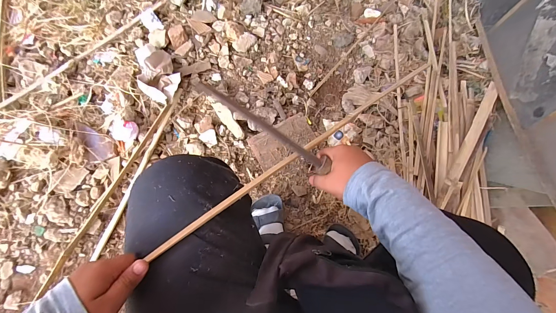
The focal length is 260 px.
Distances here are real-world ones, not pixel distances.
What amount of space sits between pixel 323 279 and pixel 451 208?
572mm

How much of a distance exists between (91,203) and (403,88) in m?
0.993

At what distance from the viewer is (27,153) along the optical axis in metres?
0.721

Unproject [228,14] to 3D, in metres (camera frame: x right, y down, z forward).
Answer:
(-0.180, -0.523, 0.941)

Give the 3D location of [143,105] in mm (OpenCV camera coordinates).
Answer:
(-427, -162, 814)

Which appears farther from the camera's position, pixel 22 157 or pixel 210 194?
pixel 22 157

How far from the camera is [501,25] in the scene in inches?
32.06

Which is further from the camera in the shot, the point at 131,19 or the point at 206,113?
the point at 131,19

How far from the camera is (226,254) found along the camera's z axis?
359 mm

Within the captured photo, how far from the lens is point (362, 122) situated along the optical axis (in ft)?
2.719

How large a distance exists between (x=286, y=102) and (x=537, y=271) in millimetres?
793

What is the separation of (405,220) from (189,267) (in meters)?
0.277

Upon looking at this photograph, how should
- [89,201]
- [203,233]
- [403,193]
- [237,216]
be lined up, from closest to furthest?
[403,193] < [203,233] < [237,216] < [89,201]

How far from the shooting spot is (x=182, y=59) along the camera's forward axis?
2.838 feet

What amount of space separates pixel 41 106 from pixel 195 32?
530 millimetres

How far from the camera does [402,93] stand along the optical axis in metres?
0.816

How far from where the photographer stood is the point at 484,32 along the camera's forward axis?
87.9cm

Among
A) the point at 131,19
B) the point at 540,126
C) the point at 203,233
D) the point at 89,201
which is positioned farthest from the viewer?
the point at 131,19

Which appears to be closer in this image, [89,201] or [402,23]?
[89,201]

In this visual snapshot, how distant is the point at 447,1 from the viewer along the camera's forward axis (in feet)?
3.236

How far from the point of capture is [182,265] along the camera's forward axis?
13.13 inches

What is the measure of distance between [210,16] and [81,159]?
0.650 m

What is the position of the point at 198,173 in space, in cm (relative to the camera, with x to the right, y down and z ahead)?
(-11.7, 2.4, 37.9)
